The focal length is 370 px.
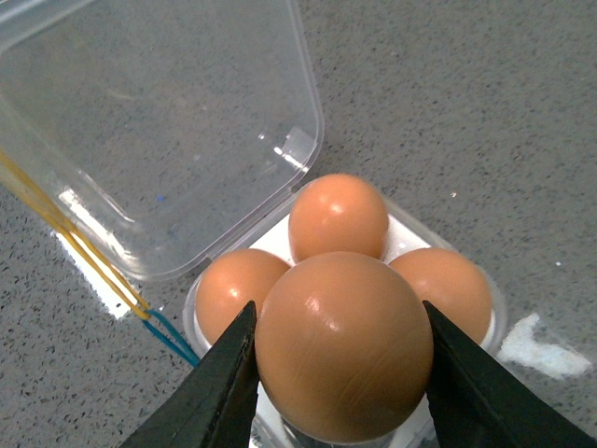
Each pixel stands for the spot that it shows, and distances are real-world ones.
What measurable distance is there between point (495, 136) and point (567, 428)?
0.619 ft

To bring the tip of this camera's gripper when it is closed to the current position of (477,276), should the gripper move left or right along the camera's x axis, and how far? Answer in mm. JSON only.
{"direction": "right", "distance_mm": 48}

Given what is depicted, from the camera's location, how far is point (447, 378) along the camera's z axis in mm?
78

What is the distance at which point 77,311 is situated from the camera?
0.620 feet

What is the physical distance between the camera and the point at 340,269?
0.257 ft

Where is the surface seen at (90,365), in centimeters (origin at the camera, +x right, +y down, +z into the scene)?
(-9.8, 6.4, 17.3)

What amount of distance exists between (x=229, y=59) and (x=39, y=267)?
186 mm

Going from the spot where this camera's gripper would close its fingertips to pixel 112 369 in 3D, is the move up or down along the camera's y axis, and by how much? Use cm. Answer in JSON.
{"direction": "down", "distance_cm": 4.2}

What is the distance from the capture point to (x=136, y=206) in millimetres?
223

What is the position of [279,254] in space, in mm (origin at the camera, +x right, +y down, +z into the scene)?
(-8, 10, 148)

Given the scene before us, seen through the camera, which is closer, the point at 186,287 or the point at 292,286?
the point at 292,286

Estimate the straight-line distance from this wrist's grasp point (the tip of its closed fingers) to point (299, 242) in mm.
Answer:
45

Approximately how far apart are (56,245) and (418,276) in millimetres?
202

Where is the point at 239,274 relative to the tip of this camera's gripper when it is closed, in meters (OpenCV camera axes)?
(-0.027, -0.008, 0.021)

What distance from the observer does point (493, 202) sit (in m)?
0.191

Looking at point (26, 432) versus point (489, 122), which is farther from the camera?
point (489, 122)

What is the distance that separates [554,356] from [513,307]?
0.077 ft

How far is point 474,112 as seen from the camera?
0.224 metres

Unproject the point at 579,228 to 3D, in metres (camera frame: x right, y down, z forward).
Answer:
(0.135, 0.000, 0.178)

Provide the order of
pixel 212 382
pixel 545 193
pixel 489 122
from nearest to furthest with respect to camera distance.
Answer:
1. pixel 212 382
2. pixel 545 193
3. pixel 489 122

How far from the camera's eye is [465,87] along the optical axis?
236 mm

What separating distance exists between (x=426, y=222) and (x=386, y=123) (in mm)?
74

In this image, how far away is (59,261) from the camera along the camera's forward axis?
0.207 m

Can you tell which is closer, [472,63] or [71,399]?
[71,399]

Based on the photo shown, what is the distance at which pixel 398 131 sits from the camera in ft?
0.738

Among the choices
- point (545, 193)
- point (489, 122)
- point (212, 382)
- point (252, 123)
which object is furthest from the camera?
point (252, 123)

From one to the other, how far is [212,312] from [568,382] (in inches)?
5.57
